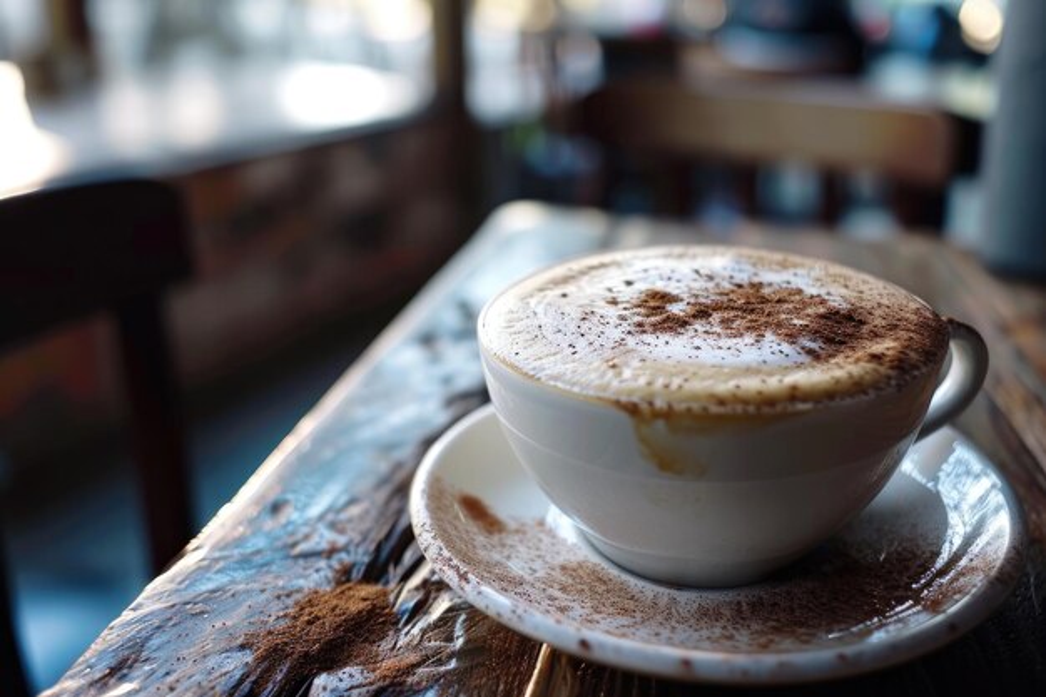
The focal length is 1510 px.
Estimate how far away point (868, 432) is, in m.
0.36
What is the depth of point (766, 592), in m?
0.39
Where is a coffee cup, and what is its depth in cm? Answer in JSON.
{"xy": [719, 401], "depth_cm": 35.3}
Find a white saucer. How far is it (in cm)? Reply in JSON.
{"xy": [747, 627], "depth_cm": 36.9}
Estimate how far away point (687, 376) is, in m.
0.36
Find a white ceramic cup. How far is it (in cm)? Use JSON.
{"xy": [721, 465], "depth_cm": 35.7}
